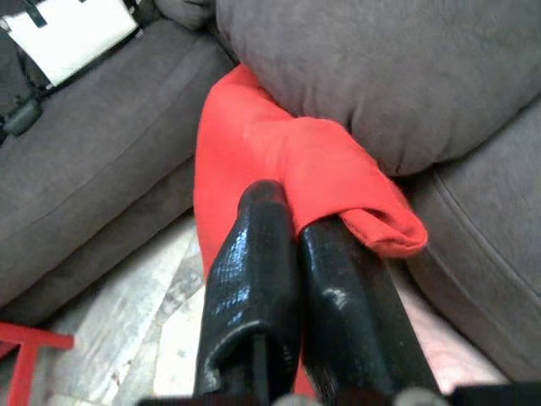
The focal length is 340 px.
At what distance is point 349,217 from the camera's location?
0.212 feet

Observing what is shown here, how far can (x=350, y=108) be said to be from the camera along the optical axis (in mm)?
209

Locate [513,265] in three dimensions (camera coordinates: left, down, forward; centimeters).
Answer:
(-13.6, 3.7, 18.4)

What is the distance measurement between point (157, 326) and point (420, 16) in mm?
868

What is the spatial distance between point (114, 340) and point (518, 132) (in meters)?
0.982

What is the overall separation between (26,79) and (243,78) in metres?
1.020

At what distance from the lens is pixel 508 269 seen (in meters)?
0.187

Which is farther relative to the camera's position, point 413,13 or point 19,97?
point 19,97

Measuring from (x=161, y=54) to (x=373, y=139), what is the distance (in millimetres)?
668

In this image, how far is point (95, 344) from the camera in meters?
0.924

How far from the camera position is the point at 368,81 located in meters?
0.202

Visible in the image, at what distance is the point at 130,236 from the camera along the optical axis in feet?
3.010

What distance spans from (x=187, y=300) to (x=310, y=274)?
86.5 centimetres

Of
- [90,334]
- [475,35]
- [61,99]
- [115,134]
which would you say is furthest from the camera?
[90,334]

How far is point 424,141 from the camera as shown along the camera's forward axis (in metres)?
0.211

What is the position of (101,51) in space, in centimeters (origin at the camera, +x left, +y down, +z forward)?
(44.3, -39.4, 92.2)

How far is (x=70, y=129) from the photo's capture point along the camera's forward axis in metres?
0.761

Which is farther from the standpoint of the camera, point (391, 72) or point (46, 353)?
point (46, 353)

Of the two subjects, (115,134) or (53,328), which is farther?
(53,328)

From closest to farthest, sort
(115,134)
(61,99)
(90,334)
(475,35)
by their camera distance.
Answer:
1. (475,35)
2. (115,134)
3. (61,99)
4. (90,334)

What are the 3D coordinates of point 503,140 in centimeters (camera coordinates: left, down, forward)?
(-14.5, -3.4, 20.6)

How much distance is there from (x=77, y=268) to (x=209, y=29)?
69.0cm

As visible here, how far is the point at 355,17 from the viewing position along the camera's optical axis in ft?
0.659
